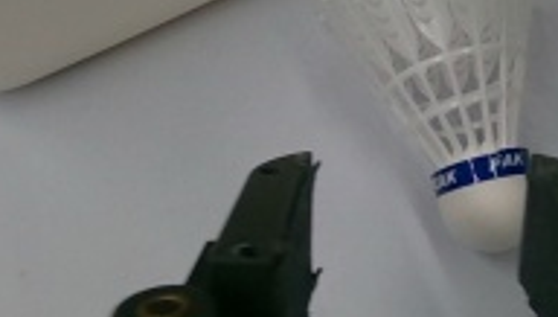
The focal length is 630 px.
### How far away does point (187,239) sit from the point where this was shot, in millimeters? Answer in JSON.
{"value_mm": 191}

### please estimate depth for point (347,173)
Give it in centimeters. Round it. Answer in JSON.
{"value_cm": 19}

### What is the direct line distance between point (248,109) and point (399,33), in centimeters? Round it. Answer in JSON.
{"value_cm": 6}

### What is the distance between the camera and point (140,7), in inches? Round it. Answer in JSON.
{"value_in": 8}

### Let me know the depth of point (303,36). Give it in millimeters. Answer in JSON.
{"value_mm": 213}

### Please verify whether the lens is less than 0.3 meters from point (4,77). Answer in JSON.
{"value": true}

